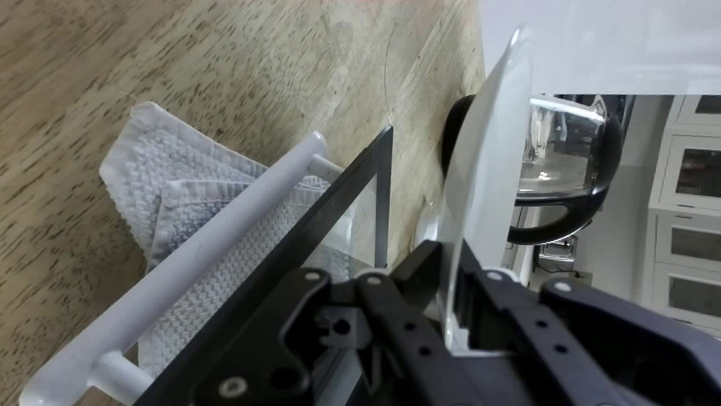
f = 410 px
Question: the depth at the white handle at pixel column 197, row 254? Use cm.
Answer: 19.9 centimeters or so.

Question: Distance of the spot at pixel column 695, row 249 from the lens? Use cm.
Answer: About 199.7 centimeters from the camera.

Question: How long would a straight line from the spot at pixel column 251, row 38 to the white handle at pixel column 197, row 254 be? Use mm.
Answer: My estimate is 132 millimeters.

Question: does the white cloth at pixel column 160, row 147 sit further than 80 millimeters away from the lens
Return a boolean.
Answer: true

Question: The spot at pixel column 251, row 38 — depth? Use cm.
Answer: Somewhere near 24.5 centimeters.

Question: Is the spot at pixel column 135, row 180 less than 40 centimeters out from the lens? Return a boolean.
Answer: true

